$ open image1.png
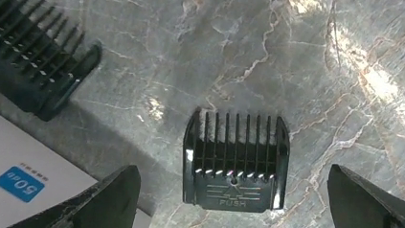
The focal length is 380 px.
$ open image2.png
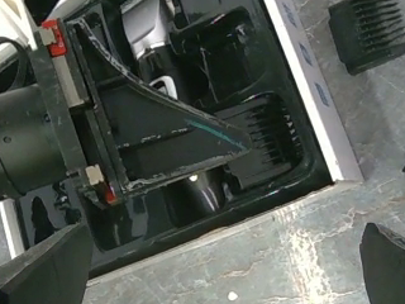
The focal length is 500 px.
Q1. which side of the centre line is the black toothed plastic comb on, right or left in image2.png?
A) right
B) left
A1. A

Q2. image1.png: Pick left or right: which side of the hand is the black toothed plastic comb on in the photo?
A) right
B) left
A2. B

